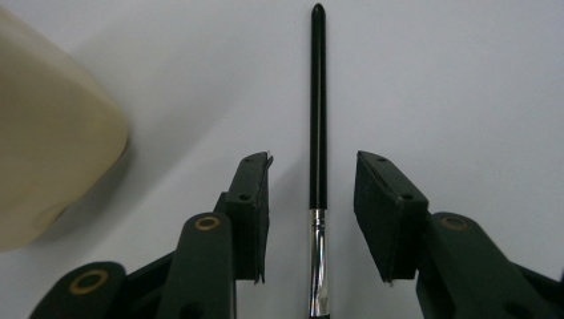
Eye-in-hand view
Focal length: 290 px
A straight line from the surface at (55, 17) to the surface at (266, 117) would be 5.5 inches long.
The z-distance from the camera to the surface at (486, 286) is 2.0 inches.
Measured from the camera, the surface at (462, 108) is 5.0 inches away.
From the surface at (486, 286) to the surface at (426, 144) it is 3.3 inches.
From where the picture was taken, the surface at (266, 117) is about 5.4 inches away.
